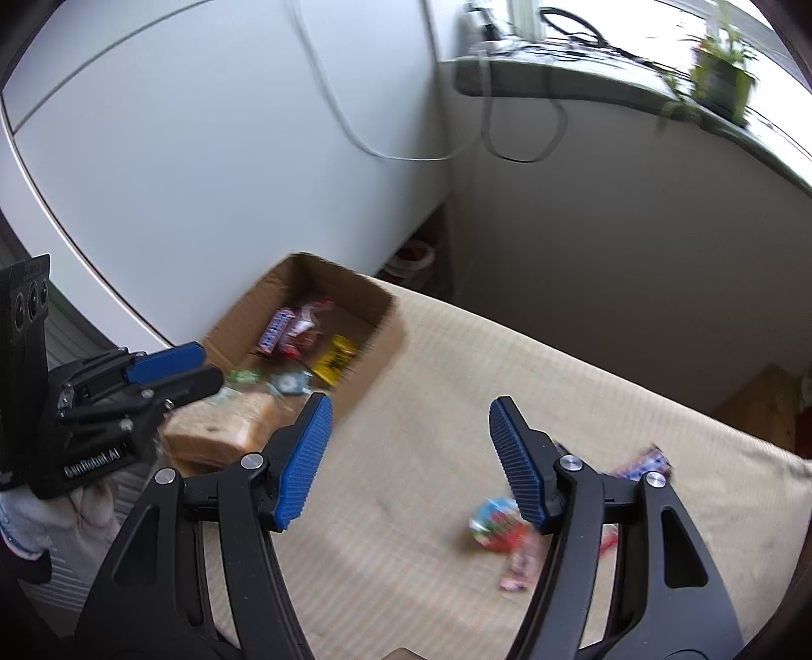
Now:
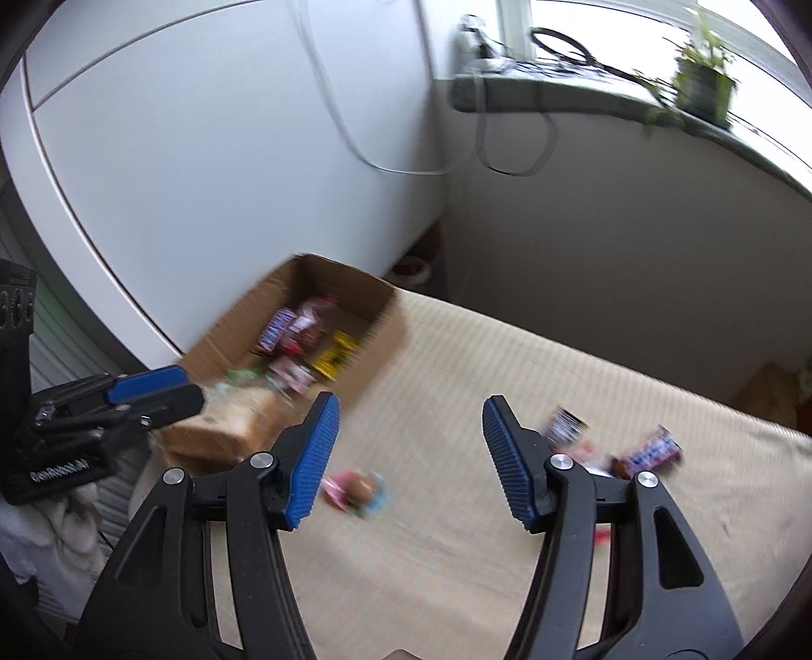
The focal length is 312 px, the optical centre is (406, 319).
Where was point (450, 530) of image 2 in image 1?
[441, 535]
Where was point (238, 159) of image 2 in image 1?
[230, 158]
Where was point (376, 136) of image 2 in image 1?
[377, 124]
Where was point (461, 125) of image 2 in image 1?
[466, 109]
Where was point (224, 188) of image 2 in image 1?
[217, 189]
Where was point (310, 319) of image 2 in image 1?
[307, 322]
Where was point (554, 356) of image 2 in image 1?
[553, 365]
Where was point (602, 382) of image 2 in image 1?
[598, 394]
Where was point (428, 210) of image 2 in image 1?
[432, 196]
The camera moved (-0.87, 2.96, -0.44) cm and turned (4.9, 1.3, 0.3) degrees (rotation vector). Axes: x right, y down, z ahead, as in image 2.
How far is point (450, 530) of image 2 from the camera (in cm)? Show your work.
Match in image 1: (441, 535)
Lens distortion: too large to triangulate
Depth ≈ 18.9 cm
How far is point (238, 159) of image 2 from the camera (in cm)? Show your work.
Match in image 1: (230, 158)
Lens distortion: too large to triangulate
Depth ≈ 28.0 cm
